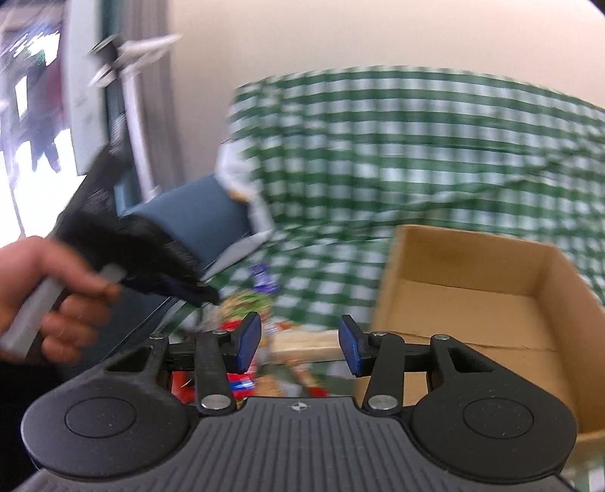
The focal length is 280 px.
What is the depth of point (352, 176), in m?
0.611
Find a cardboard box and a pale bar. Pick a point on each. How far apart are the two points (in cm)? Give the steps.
Cardboard box: pixel (487, 302), depth: about 38.1 cm
Pale bar: pixel (304, 346), depth: about 35.4 cm
Difference across the image: about 30.2 cm
Depth difference = 38.1 - 35.4 = 2.7 cm
Distance = sqrt(difference across the image^2 + depth difference^2) = sqrt(30.2^2 + 2.7^2) = 30.3 cm
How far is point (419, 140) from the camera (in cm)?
56.9
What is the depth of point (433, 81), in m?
0.523
